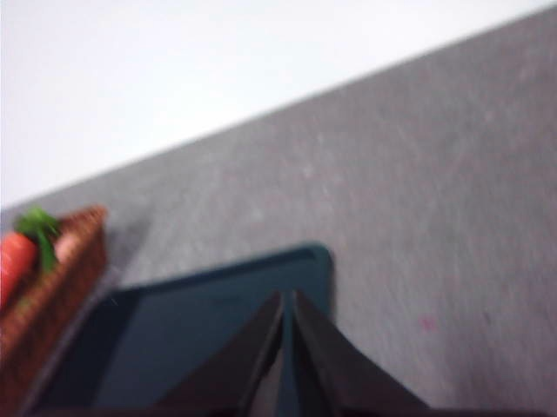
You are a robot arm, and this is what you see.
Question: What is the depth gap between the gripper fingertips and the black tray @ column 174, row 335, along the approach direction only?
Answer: approximately 17.2 centimeters

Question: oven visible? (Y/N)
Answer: N

